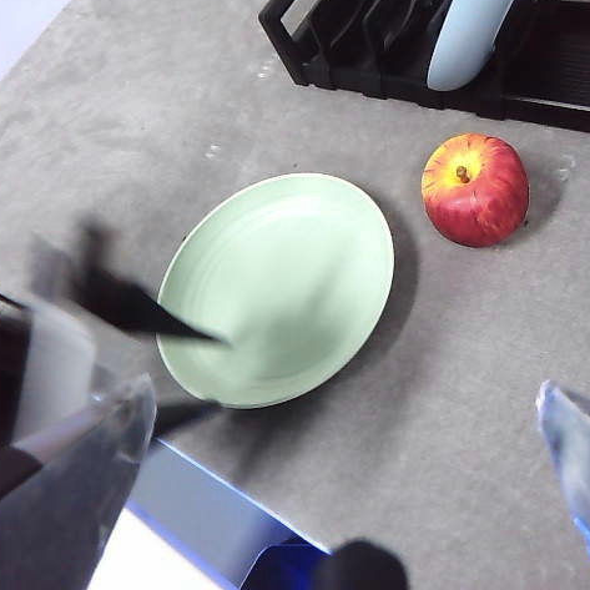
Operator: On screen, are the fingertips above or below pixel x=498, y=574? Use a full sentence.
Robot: In the frame, the fingertips are above pixel x=498, y=574.
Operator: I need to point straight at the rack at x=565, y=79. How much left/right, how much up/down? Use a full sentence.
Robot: Before approaching the rack, the arm must first move 0.167 m right and 0.065 m up.
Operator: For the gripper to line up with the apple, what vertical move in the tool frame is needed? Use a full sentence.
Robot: In the end effector frame, the vertical misalignment between the approach axis and the apple is 0.003 m up.
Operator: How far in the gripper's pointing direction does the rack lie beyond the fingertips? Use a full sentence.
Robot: To be level with the rack, the gripper must still advance 0.351 m.
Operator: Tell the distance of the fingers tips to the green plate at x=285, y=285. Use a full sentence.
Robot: The separation between the fingertips and the green plate measures 0.323 m.
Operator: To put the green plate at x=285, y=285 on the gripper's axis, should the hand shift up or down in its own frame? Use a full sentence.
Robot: To aim directly at the green plate at x=285, y=285, the end effector must shift, in its own frame, down.
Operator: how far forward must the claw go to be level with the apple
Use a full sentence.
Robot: To be level with the apple, the gripper must still advance 0.234 m.
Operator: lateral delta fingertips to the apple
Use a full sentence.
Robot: With respect to the gripper tips, the lateral displacement of the apple is 0.080 m right.
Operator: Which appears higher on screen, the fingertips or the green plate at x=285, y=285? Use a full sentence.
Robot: In the 2D image, the green plate at x=285, y=285 appears higher than the fingertips.
